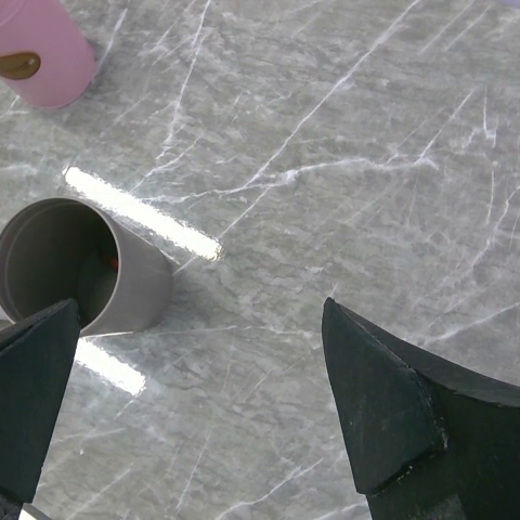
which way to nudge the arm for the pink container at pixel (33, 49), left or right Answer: left
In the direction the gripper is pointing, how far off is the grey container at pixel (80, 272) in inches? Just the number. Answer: 7.9
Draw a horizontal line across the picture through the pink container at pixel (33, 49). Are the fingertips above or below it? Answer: below
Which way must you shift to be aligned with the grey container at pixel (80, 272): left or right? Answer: left
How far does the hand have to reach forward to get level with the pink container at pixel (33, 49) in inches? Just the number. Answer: 13.2
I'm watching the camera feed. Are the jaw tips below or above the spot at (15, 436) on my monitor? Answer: above
